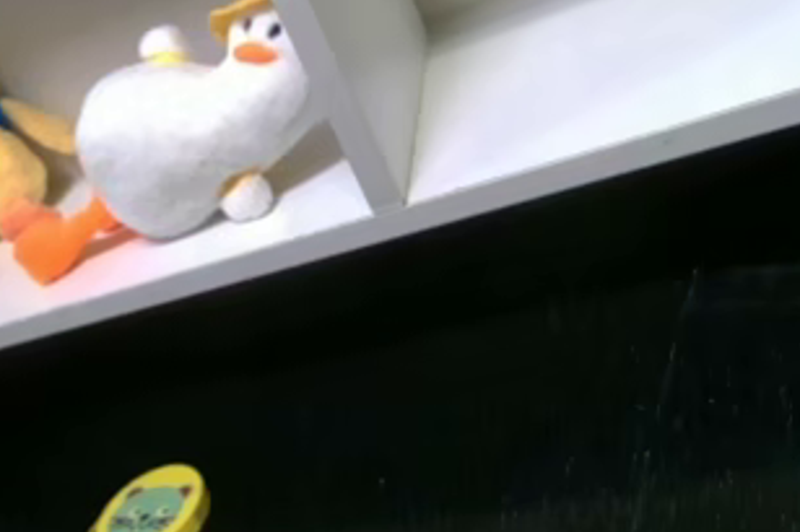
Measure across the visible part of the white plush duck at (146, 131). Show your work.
Physical size ≈ 7.4 cm
Edge pixels: (120, 70), (190, 229)
Size in the image = √((190 - 120)² + (229 - 70)²) = 174 px
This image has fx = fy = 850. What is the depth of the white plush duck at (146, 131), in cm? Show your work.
Depth = focal length × physical size / size in the image = 850 × 7.4 / 174 = 36.1 cm
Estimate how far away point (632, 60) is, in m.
0.329
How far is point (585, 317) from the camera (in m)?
0.351
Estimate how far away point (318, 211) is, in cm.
33.6
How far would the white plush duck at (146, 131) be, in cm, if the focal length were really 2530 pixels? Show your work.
Depth = focal length × physical size / size in the image = 2530 × 7.4 / 174 = 107.6 cm
